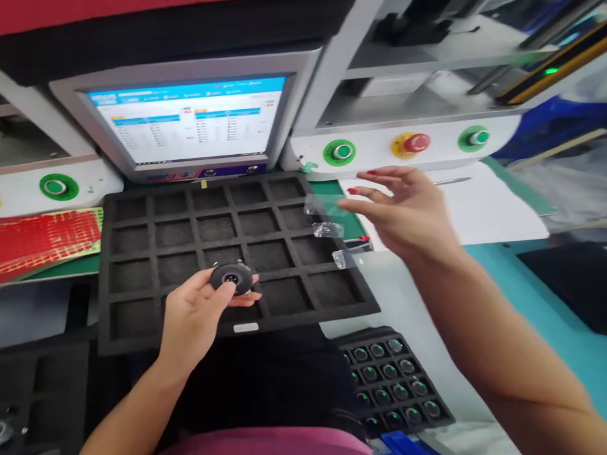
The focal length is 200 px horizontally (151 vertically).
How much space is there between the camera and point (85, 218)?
0.745ft

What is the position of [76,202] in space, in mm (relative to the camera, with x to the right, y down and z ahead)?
(-362, -56, 222)

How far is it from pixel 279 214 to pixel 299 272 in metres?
0.120

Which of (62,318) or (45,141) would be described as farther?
(62,318)

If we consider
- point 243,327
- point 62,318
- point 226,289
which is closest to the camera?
point 226,289

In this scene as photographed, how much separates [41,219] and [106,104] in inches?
10.26

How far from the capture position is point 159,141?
9.40 inches

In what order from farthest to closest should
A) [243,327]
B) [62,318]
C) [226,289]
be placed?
1. [62,318]
2. [243,327]
3. [226,289]

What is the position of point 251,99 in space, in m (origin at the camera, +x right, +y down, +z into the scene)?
(-0.061, -0.205, 0.241)

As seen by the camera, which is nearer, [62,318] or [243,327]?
[243,327]

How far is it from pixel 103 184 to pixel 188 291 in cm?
28.7

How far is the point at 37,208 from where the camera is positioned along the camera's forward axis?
189 mm

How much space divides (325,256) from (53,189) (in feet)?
1.492

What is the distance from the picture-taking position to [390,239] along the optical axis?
0.250 meters

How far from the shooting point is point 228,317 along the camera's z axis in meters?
0.263

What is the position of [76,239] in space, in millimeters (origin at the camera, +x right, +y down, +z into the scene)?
(-344, 27, 211)

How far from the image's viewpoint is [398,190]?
0.956 feet

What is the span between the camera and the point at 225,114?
0.244 meters

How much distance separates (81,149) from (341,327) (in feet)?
3.544

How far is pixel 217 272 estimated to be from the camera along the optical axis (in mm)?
190

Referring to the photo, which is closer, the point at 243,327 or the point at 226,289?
the point at 226,289

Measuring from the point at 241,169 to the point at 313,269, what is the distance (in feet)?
0.847

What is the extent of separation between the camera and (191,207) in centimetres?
29.2
